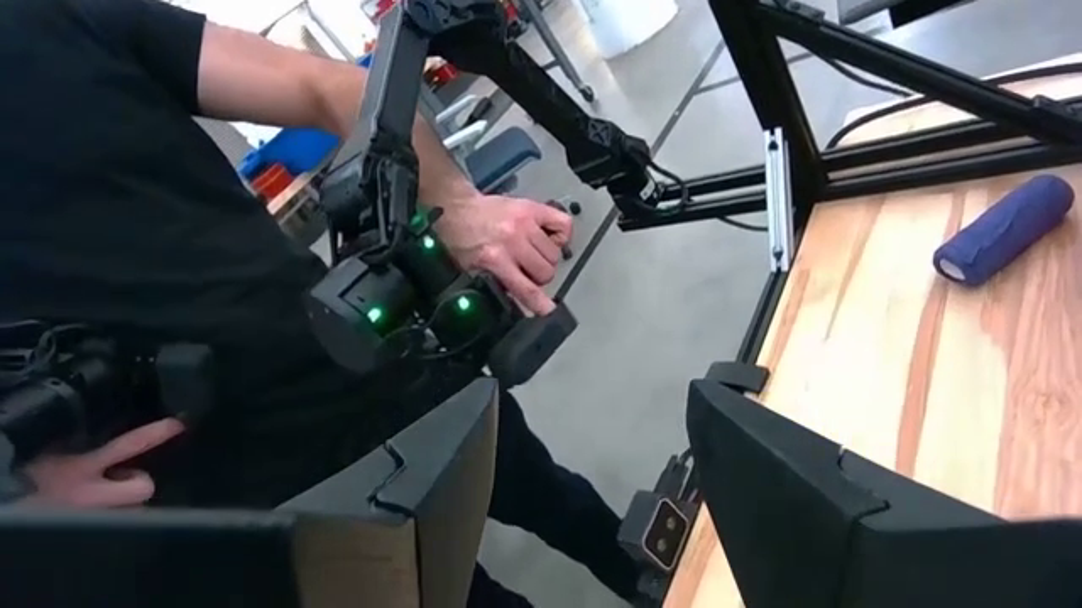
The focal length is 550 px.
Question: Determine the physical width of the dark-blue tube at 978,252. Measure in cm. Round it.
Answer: ~4cm

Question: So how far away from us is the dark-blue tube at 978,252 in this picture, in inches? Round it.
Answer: ~17in

